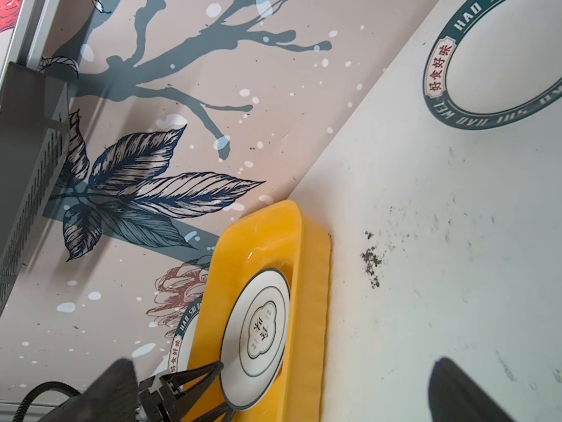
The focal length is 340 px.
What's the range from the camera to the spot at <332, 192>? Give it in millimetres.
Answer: 510 mm
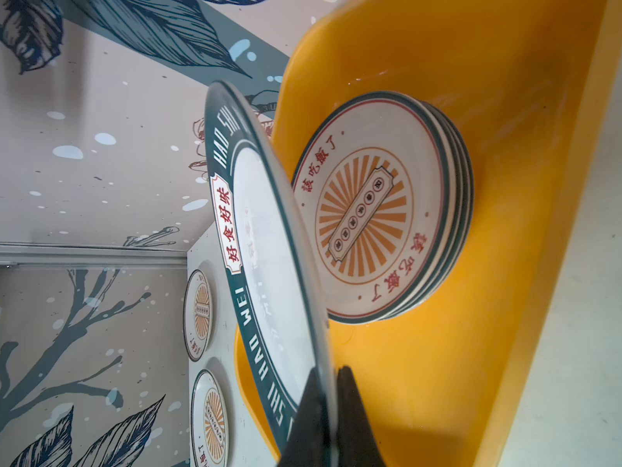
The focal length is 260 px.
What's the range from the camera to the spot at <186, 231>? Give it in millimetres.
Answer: 666 mm
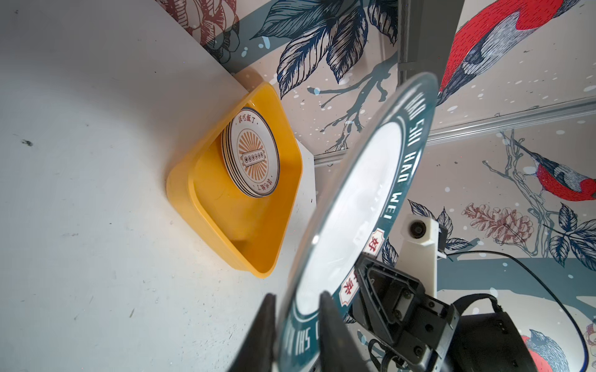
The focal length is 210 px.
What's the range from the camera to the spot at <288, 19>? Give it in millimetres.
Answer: 394 mm
